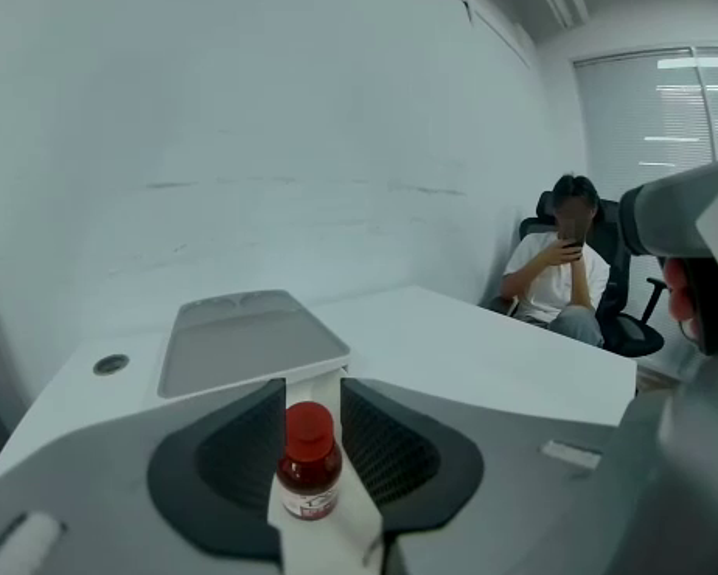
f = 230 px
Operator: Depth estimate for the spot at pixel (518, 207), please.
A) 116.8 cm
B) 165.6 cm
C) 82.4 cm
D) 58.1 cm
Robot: A
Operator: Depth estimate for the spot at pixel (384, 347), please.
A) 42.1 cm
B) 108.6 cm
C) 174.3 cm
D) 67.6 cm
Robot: A
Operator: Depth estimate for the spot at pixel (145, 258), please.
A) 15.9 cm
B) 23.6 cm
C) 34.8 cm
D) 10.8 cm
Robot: C
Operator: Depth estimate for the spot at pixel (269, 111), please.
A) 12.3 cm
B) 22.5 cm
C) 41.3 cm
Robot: C
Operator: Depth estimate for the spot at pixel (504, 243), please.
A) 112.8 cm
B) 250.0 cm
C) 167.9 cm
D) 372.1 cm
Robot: A
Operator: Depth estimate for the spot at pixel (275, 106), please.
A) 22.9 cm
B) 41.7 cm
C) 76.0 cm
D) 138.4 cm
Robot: B
